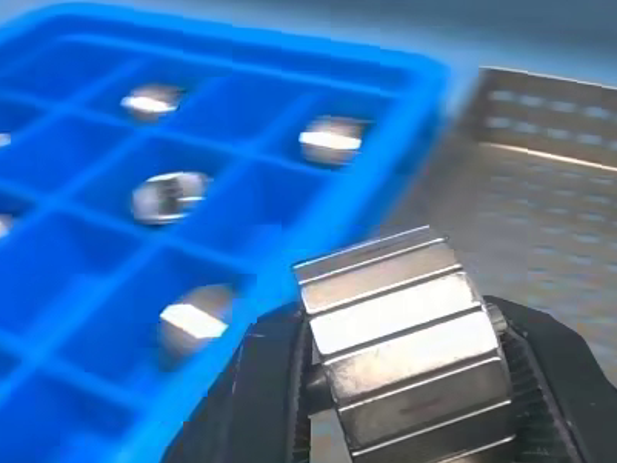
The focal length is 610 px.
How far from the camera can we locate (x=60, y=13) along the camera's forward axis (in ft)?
1.19

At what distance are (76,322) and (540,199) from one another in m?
0.22

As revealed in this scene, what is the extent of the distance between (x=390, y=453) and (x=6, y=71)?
344 mm

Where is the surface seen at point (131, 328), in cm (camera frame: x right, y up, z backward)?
(-6.5, -3.6, -22.6)

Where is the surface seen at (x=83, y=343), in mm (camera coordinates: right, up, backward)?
(-78, -39, -211)

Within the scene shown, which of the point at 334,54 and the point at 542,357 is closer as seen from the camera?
the point at 542,357

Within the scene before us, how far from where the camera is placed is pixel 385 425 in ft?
0.25

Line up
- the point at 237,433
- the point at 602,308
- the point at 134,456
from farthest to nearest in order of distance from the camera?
the point at 602,308 > the point at 134,456 > the point at 237,433

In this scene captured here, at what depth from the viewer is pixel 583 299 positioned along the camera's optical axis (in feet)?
0.81

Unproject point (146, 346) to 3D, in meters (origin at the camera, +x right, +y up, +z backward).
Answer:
(-0.062, -0.044, -0.234)

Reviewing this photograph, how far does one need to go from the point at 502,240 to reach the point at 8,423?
209 millimetres

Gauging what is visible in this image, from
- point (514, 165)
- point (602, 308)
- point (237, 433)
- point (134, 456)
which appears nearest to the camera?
point (237, 433)

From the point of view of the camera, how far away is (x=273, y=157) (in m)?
0.27

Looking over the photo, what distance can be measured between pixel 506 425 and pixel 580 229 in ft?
0.74

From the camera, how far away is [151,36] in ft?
1.13

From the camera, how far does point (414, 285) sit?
8.3cm

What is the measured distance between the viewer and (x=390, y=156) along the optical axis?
24.4cm

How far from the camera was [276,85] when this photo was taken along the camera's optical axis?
1.021 feet

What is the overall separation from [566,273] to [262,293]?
5.75 inches

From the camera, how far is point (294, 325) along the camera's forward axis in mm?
85

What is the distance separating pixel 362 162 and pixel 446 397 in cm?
16.9

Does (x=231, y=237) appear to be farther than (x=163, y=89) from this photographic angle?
No

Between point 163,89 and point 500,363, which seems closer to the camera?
point 500,363
